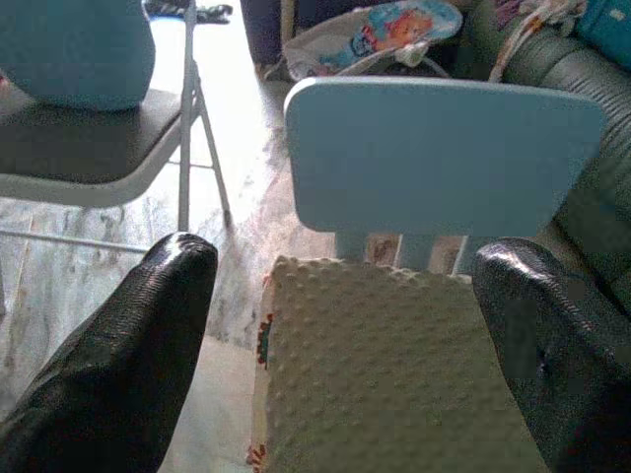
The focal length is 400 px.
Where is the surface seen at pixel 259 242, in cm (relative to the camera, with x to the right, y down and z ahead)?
(-16.1, 1.4, 107.6)

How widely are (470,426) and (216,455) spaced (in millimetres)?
516

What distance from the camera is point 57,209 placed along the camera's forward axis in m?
1.09

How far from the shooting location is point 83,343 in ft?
0.20

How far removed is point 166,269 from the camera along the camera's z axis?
0.08 metres

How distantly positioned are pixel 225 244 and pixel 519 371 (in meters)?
1.02

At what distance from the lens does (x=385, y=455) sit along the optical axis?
15.77 inches

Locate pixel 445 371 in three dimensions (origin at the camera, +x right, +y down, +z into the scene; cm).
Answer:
(13.7, 14.7, 44.0)

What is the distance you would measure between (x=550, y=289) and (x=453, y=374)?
0.41m

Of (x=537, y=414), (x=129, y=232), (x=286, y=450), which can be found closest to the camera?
(x=537, y=414)

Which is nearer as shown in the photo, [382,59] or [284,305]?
[284,305]

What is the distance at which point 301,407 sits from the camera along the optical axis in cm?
41.2

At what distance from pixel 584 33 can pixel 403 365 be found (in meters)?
1.15

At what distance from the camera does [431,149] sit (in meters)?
0.45

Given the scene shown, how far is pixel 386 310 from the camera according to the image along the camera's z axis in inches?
18.34

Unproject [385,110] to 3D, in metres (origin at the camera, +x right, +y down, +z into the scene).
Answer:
(0.069, -0.133, 0.422)

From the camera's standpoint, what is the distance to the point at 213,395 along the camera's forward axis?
0.81 metres

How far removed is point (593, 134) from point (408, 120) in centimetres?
21.7

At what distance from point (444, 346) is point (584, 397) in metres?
0.42

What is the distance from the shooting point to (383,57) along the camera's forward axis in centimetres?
131.1

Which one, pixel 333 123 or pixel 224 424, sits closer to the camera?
pixel 333 123

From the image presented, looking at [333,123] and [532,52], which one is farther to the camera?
[532,52]

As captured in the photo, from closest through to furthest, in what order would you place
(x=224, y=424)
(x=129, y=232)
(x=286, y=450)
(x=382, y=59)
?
1. (x=286, y=450)
2. (x=224, y=424)
3. (x=129, y=232)
4. (x=382, y=59)
